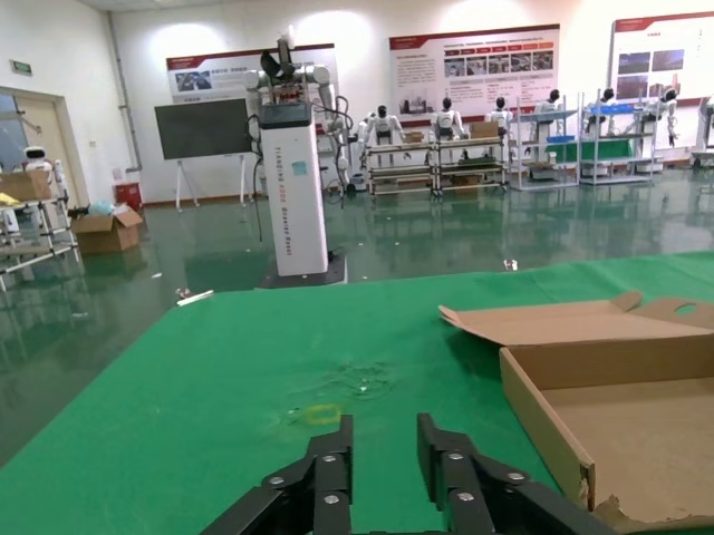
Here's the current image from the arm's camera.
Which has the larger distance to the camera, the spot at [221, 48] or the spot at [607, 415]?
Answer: The spot at [221, 48].
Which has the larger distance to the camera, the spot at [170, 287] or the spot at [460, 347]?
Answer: The spot at [170, 287].
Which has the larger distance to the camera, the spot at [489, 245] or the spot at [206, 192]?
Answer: The spot at [206, 192].
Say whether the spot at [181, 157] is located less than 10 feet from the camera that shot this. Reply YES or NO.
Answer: NO.
